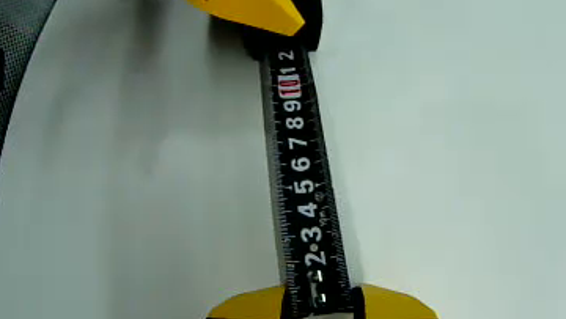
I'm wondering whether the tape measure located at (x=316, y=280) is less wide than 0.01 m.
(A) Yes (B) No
B
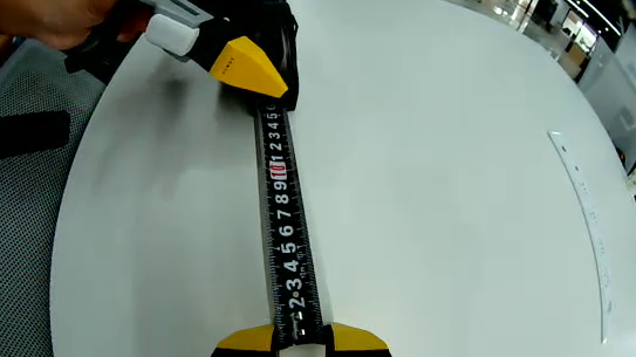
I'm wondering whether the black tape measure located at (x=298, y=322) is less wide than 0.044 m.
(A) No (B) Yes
B
